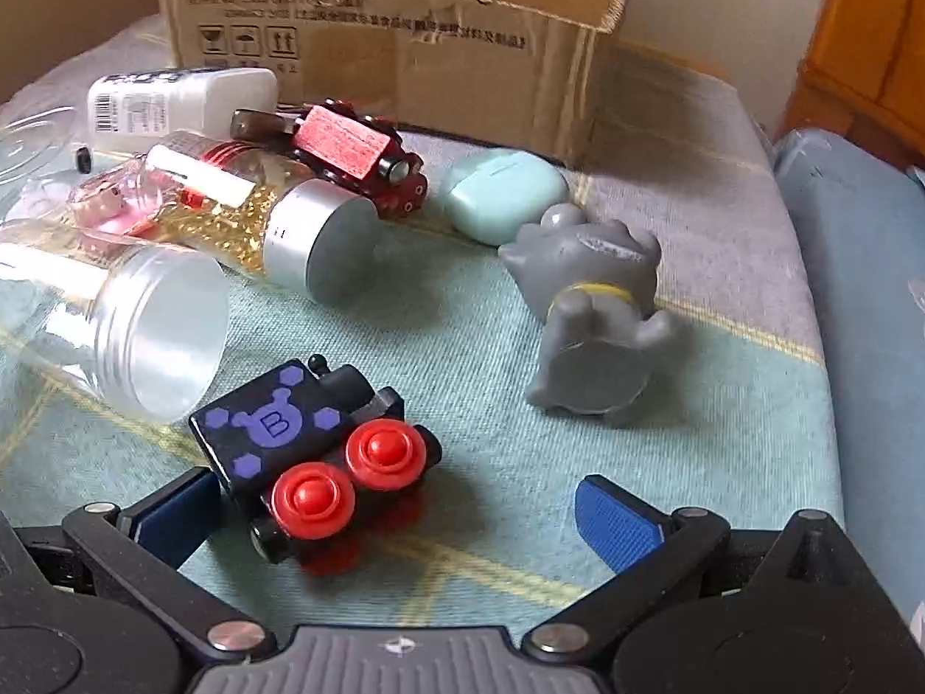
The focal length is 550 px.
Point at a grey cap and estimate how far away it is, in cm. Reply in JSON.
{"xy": [322, 231], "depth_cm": 18.4}
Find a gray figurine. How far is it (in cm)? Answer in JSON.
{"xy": [584, 278], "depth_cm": 18.1}
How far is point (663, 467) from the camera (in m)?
0.172
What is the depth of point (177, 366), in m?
0.158
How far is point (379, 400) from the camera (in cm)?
15.3
